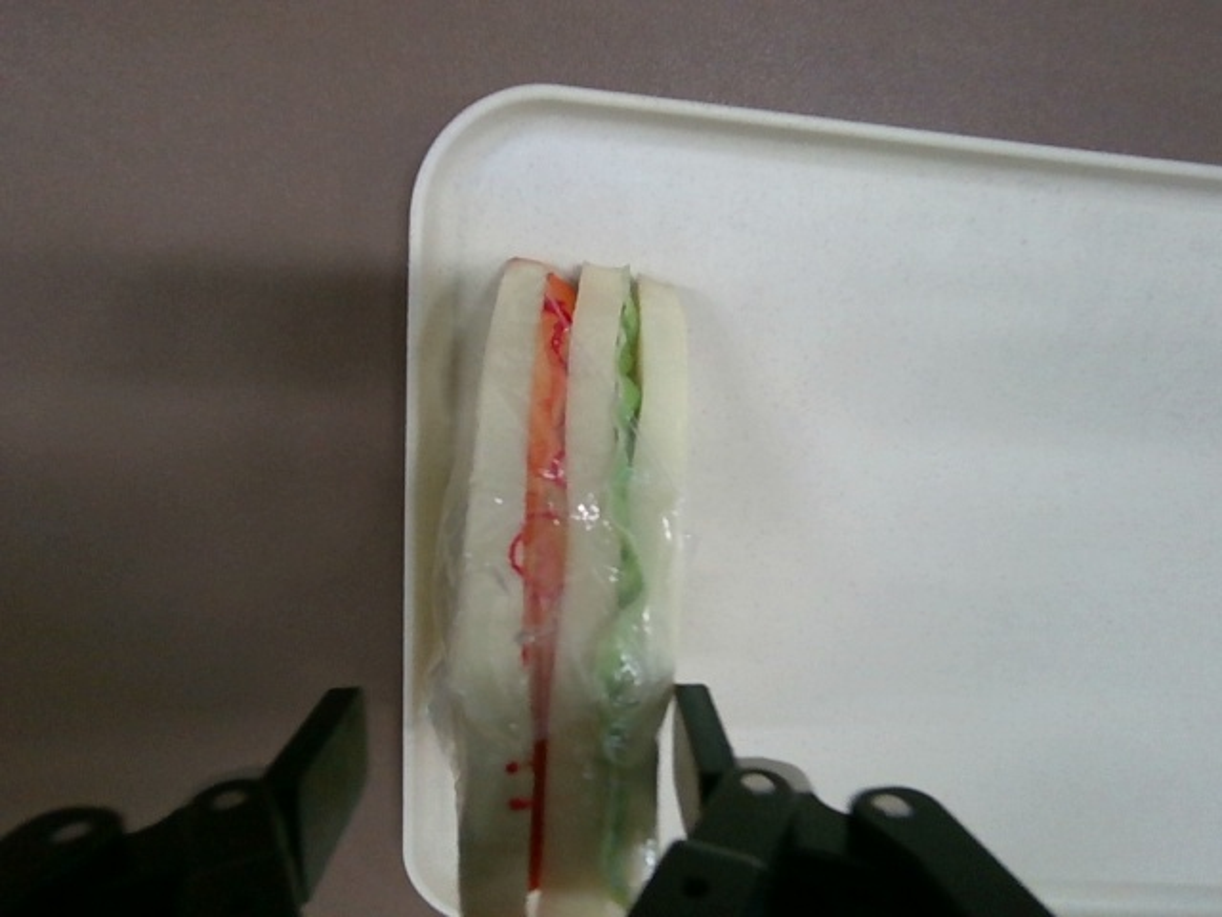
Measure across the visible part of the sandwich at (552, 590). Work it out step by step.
Real size ≈ 4.4 cm
Edge pixels: (452, 585), (679, 598)
Size in pixels = √((679 − 452)² + (598 − 585)²) = 227 px
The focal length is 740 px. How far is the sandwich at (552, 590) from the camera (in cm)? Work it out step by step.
Depth = focal length × real size / size in pixels = 740 × 4.4 / 227 = 14.3 cm
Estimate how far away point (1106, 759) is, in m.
0.26
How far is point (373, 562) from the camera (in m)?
0.23
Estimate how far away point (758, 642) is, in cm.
24.2
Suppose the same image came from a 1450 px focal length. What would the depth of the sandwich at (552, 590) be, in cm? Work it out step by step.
Depth = focal length × real size / size in pixels = 1450 × 4.4 / 227 = 28.1 cm
